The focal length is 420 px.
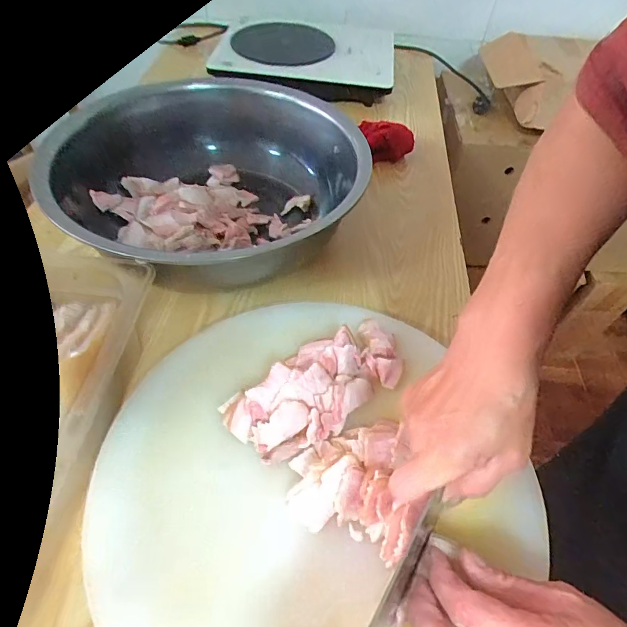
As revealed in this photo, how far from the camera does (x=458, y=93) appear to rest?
0.929 m

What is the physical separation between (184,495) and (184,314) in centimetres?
19.8

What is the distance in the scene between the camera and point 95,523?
0.984 ft

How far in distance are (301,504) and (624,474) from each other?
399 millimetres

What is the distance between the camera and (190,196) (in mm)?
525

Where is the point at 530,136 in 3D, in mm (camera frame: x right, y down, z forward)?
(429, -351, 825)

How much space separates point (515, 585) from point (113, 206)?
55.8 cm

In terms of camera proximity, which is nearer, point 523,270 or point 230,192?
point 523,270

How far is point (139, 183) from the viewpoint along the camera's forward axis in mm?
560

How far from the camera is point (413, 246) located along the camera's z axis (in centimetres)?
57.9

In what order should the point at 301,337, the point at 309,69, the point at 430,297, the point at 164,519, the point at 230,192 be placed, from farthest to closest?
1. the point at 309,69
2. the point at 230,192
3. the point at 430,297
4. the point at 301,337
5. the point at 164,519

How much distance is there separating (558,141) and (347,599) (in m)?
0.363

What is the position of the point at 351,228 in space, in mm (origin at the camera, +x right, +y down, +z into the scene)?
(49, -109, 534)

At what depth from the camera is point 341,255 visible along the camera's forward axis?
50.4 cm

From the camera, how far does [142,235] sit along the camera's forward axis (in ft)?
1.601

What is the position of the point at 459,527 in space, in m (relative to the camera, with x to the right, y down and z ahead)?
(0.114, 0.167, 0.325)

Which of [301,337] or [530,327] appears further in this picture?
[301,337]

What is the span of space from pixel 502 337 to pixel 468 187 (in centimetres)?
71.0

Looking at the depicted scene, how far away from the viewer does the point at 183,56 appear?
0.819m

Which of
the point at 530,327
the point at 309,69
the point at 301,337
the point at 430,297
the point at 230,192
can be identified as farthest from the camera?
the point at 309,69

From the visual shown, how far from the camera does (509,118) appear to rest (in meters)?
0.845

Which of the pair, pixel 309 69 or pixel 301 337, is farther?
pixel 309 69

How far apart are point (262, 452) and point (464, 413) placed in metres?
0.172
